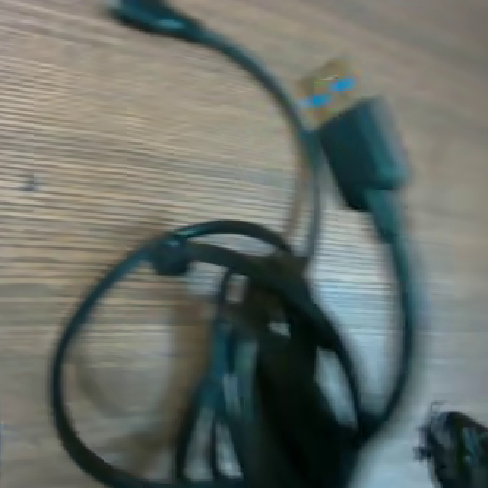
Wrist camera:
Relative to the hand, does the black USB plug at 358,138 fall on the left or right?
a: left
b: right
b
Which way in the onboard image, up or down, gets the tool pointing at the black USB plug at 358,138?
a: down
b: up
b
What's the remaining forward stroke to the black USB plug at 358,138?
a: 0.06 m
b: 0.25 m
c: 0.03 m
d: 0.13 m
c
